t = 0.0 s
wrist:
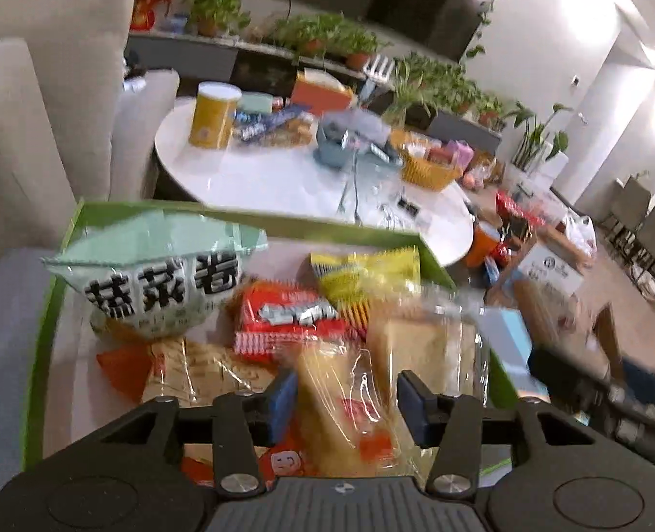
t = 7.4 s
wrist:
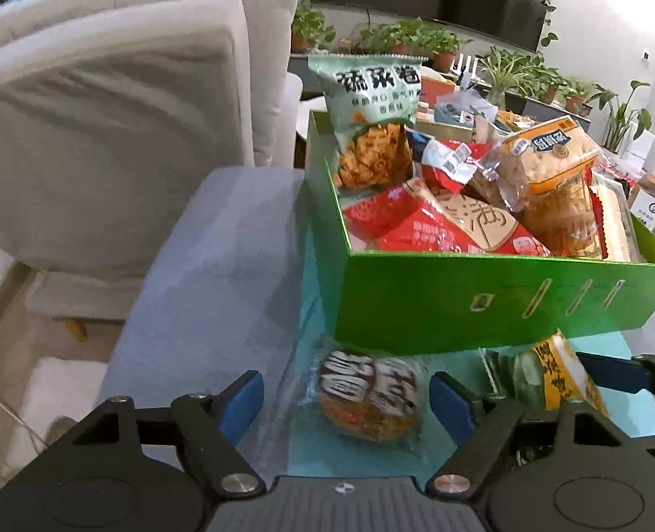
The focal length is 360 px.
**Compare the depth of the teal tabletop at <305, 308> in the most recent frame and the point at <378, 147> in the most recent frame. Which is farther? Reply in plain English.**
The point at <378, 147> in the most recent frame is the more distant one.

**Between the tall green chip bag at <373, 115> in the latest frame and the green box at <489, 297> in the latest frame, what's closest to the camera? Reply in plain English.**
the green box

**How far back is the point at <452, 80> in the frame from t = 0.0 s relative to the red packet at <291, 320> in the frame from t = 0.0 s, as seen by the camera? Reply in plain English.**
Just about 175.7 cm.

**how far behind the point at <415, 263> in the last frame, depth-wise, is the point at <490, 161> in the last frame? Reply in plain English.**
Looks like 6.5 cm.

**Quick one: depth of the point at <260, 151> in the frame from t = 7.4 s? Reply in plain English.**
It's 45.0 cm away.

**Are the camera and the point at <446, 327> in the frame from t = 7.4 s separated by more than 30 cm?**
no

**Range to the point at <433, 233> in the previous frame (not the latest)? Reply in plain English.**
The depth is 64.2 cm.

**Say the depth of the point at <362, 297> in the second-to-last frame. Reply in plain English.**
20.6 cm, roughly.

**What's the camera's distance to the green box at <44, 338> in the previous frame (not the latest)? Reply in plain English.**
The depth is 12.1 cm.

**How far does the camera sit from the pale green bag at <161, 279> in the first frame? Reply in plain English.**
It's 12.3 cm away.

